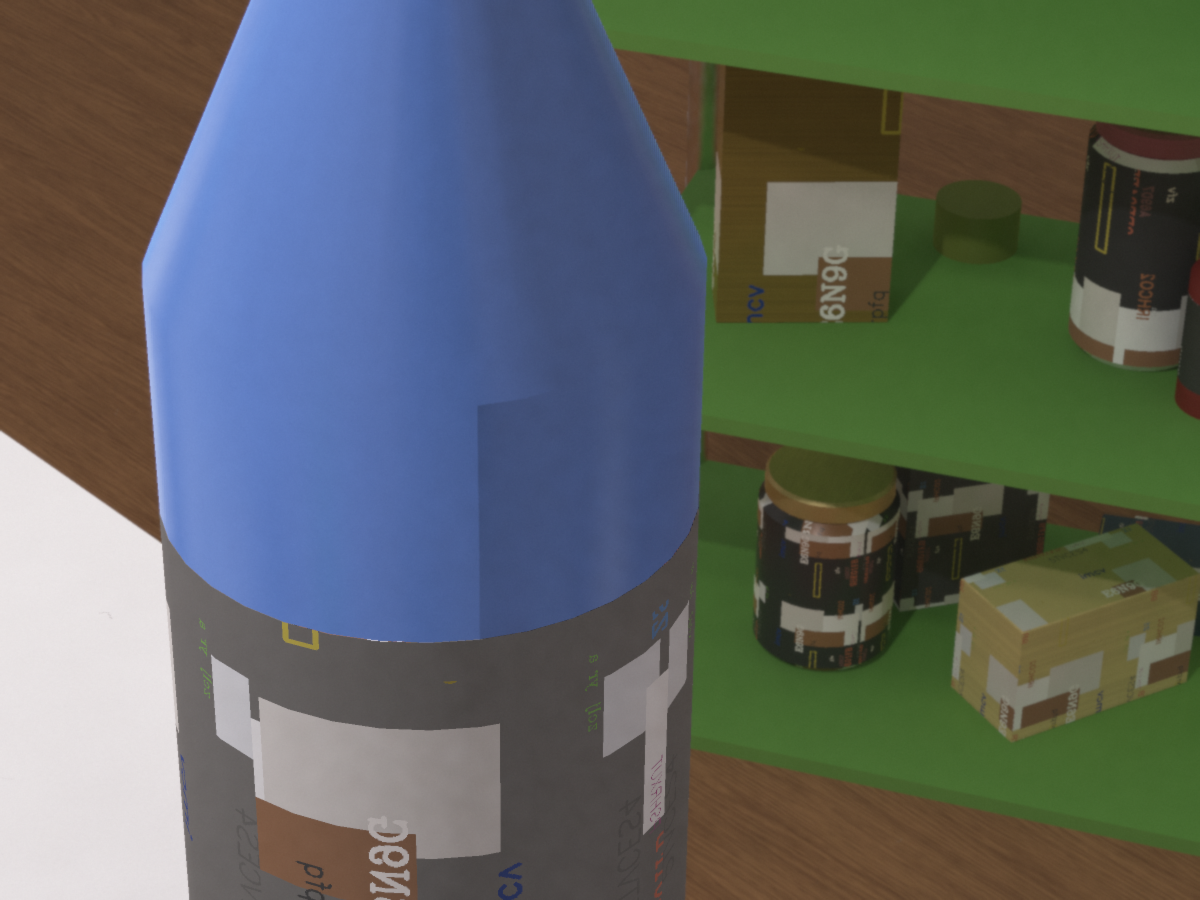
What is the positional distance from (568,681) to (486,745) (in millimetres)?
14

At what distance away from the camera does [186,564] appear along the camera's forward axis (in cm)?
41.2

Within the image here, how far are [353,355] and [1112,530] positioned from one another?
5.155ft

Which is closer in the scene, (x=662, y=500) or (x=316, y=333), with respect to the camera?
(x=316, y=333)

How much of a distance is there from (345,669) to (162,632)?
262 millimetres

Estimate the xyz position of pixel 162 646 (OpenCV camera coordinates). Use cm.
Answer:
(-9.4, 4.2, 65.2)

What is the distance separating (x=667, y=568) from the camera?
1.361 feet

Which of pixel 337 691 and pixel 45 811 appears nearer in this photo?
pixel 337 691

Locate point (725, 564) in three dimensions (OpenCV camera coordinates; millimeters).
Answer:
(79, 72, 1920)

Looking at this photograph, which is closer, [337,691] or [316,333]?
[316,333]

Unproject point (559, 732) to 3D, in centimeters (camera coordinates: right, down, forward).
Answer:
(-0.5, 3.8, 41.2)

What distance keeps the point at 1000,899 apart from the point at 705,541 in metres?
0.367

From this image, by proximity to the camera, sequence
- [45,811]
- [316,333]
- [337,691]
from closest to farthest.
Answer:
[316,333], [337,691], [45,811]

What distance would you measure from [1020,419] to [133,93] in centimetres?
108.9

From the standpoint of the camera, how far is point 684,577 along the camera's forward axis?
0.423 meters

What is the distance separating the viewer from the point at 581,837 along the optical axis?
424mm

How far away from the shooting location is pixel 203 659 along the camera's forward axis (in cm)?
41.8

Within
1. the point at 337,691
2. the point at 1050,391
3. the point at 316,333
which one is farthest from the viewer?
the point at 1050,391

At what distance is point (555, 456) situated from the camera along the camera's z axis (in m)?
0.388

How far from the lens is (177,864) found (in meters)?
0.591

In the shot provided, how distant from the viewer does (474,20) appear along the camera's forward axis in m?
0.373

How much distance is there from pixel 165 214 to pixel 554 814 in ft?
0.319

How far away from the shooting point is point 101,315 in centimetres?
219.8
